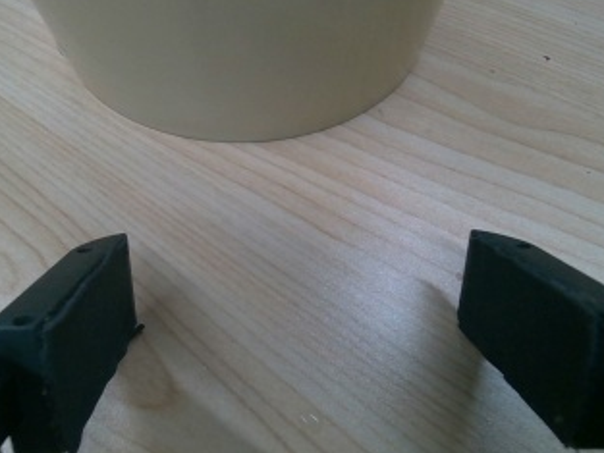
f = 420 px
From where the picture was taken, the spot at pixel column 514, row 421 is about ten centimetres away.
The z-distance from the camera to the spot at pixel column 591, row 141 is fourteen centimetres.
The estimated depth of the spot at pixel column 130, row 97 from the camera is twelve centimetres.
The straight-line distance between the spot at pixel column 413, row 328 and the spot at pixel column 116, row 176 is nine centimetres.
